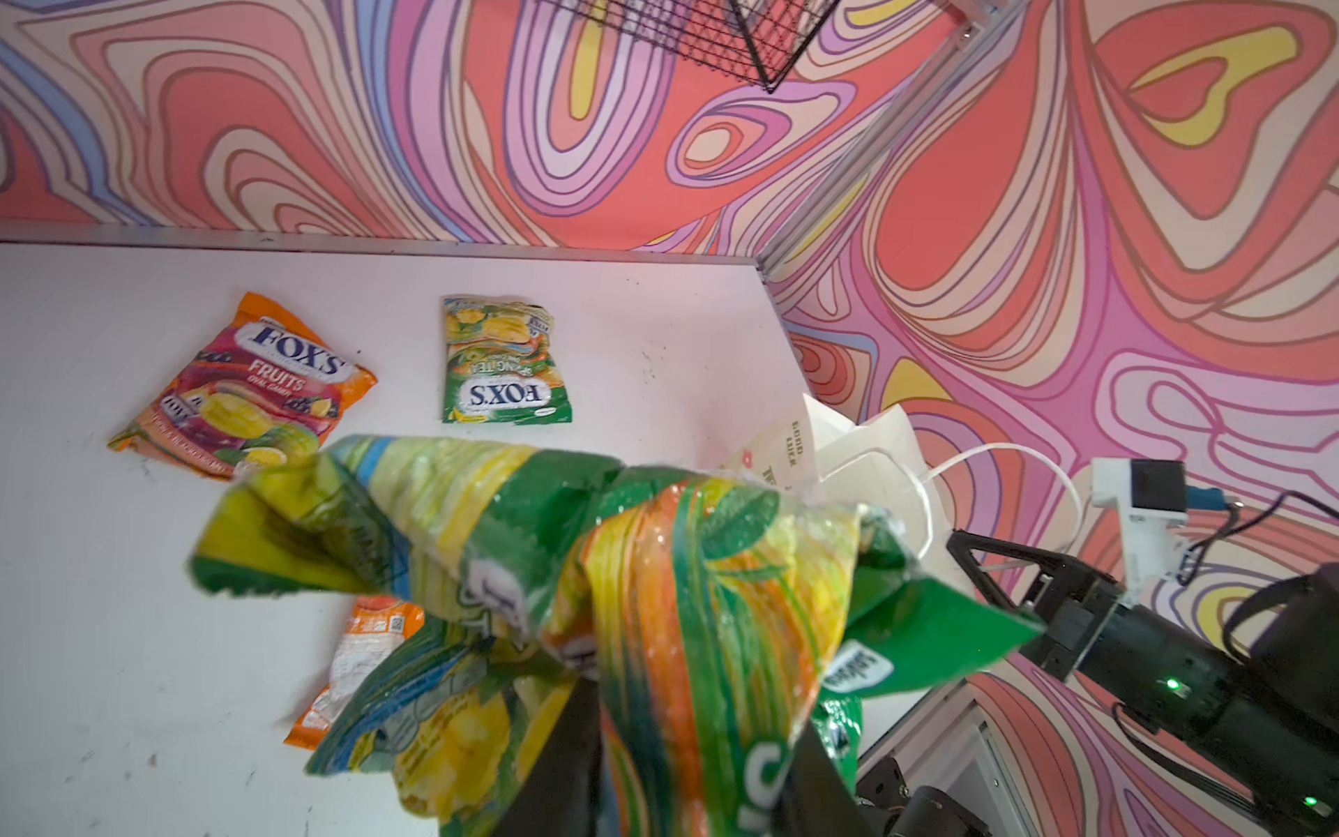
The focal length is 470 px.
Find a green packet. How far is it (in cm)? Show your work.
Pixel: (504, 381)
Opposite edges: (507, 422), (508, 301)
Apparent size = √((508 − 507)² + (422 − 301)²) = 121 px
Physical size ≈ 13.9 cm
Depth = focal length × physical size / apparent size = 470 × 13.9 / 121 = 54.0 cm
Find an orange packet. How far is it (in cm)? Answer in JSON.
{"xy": [253, 405], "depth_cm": 40.4}
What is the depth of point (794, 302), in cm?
91.3
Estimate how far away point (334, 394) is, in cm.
43.3
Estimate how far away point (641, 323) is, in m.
0.696
